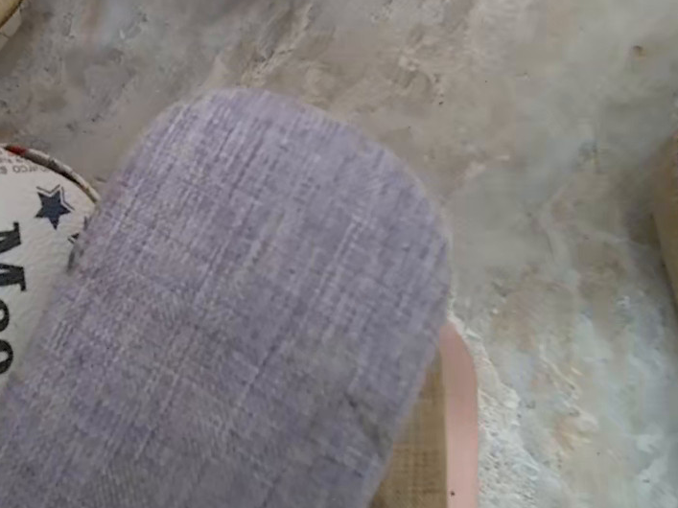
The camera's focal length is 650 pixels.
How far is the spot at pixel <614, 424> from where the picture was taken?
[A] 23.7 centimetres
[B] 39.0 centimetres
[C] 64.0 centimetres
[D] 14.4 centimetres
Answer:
A
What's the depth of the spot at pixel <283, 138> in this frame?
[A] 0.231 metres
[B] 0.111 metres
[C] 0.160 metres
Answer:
B
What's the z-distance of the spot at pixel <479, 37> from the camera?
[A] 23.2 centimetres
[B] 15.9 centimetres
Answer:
A
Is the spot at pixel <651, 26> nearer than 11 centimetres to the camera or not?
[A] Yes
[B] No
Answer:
B
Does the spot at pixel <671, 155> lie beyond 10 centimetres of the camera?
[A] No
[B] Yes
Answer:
B
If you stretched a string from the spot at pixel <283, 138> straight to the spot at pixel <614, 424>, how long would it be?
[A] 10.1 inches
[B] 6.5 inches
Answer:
B
